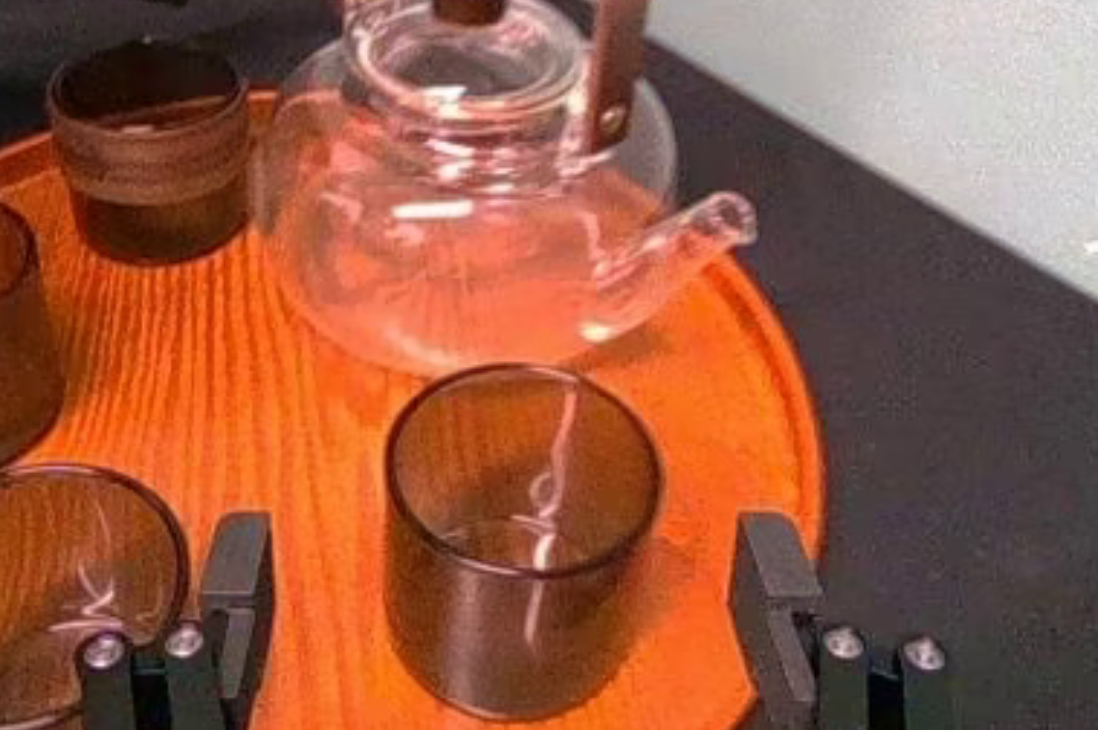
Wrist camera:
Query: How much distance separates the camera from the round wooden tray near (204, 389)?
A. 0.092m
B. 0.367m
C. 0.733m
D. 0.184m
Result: B.
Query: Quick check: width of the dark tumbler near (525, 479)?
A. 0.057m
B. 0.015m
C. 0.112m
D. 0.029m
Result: A.
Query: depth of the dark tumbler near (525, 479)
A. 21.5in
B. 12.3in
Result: B.
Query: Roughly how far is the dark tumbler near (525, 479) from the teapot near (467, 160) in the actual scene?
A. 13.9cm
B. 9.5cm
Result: B.
